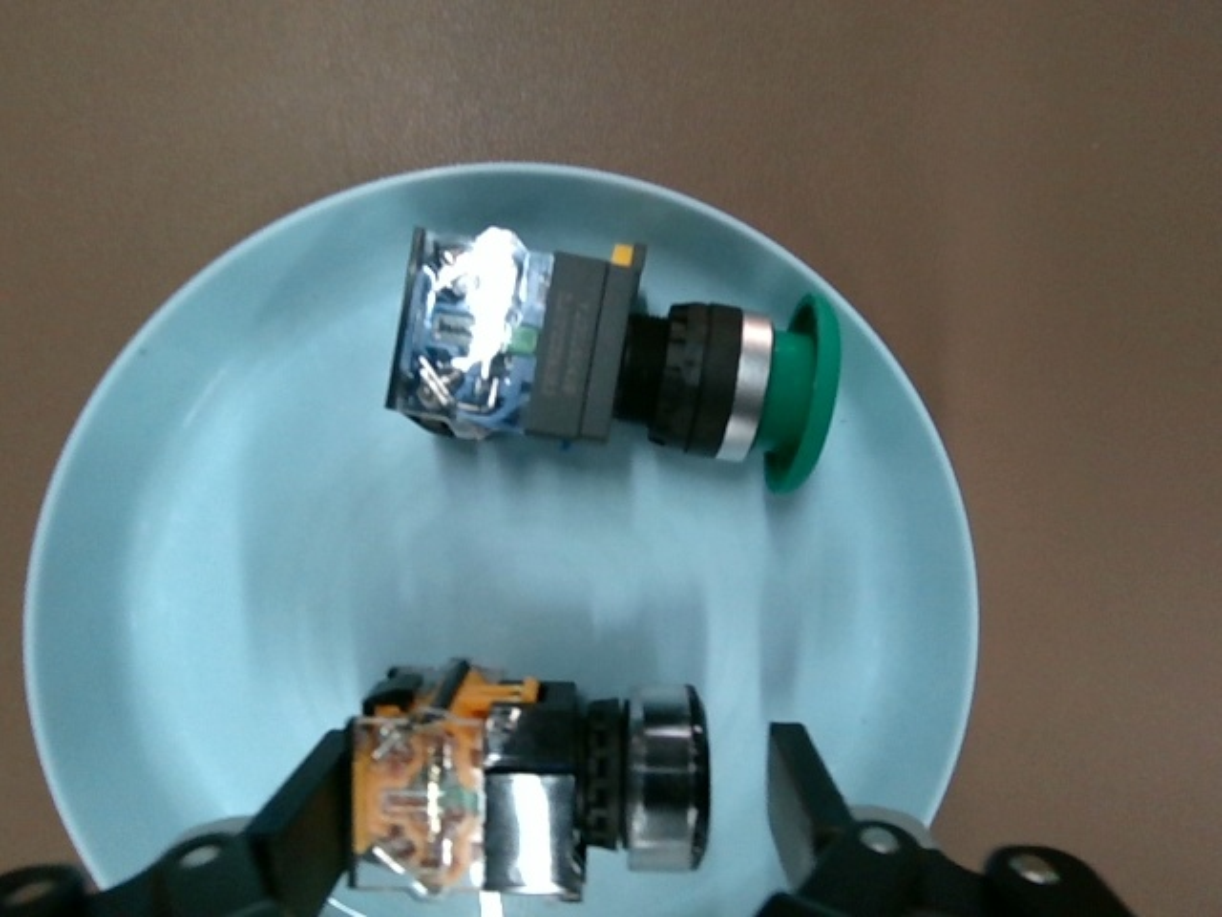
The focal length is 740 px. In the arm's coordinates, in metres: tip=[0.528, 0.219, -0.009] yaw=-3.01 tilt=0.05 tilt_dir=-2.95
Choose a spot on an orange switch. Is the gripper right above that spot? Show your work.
Orange switch: at (516, 795)
Where the gripper would land: (570, 746)
Gap right in the picture ≈ -0.009 m
Gap up in the picture ≈ 0.006 m, ignoring height (the point only appears below the landing spot because of the viewpoint)
Picture right, in the arm's axes = (cos(yaw), sin(yaw)) = (cos(-3.01), sin(-3.01)) = (-0.991, -0.131)
Picture up, in the arm's axes = (-sin(yaw), cos(yaw)) = (0.131, -0.991)
Move = gap right * picture right + gap up * picture up = -0.009 * (-0.991, -0.131) + 0.006 * (0.131, -0.991) = (0.010, -0.005) m
Target = tip + move = (0.528, 0.219) + (0.010, -0.005) = (0.538, 0.214) m
Distance to move = sqrt(0.010^2 + (-0.005)^2) = 0.011 m
Lined up (within 0.02 m)? 0.011 < 0.02, so yes
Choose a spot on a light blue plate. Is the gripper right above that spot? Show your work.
Light blue plate: at (230, 537)
Where the gripper would land: (570, 746)
Gap right in the picture ≈ -0.070 m
Gap up in the picture ≈ 0.050 m
Picture right, in the arm's axes = (cos(yaw), sin(yaw)) = (cos(-3.01), sin(-3.01)) = (-0.991, -0.131)
Picture up, in the arm's axes = (-sin(yaw), cos(yaw)) = (0.131, -0.991)
Move = gap right * picture right + gap up * picture up = -0.070 * (-0.991, -0.131) + 0.050 * (0.131, -0.991) = (0.076, -0.040) m
Target = tip + move = (0.528, 0.219) + (0.076, -0.040) = (0.604, 0.179) m
Distance to move = sqrt(0.076^2 + (-0.040)^2) = 0.086 m
Lined up (within 0.02 m)? 0.086 >= 0.02, so no
